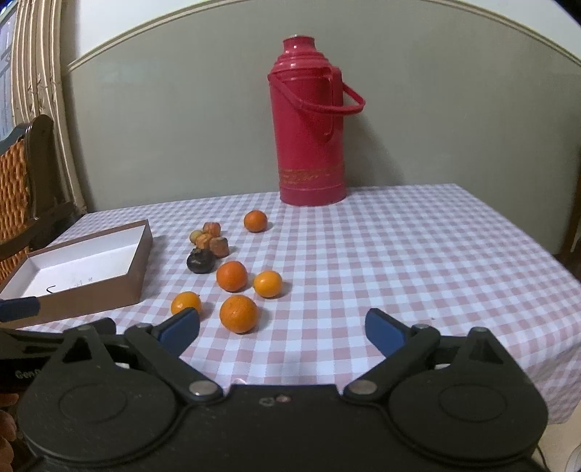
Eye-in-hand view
Q1. For my lab report, what is the width of the orange at <239, 312>? Use cm.
A1. 4 cm

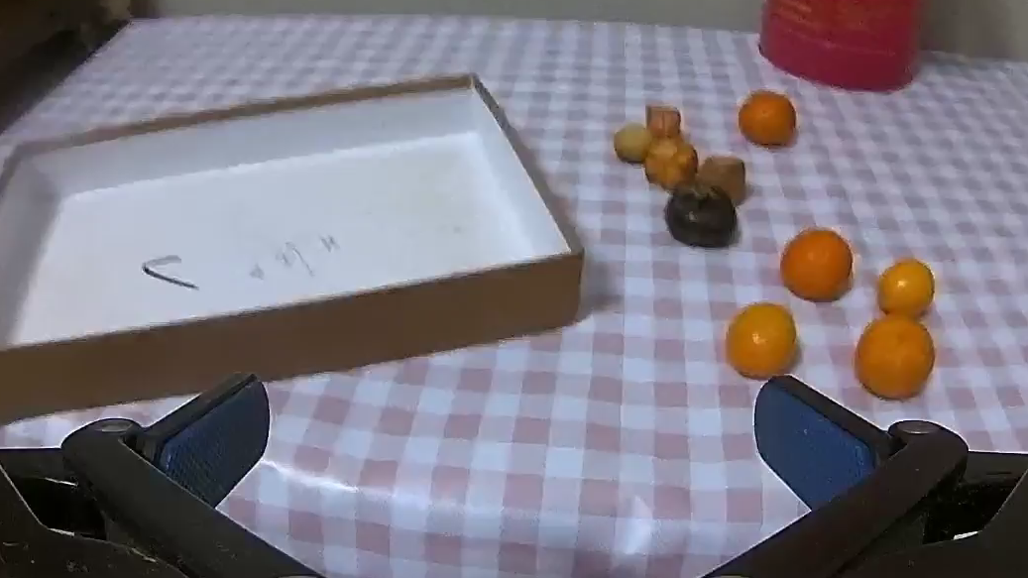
Q2. For my lab report, what is the width of the dark round fruit? Use cm.
A2. 4 cm

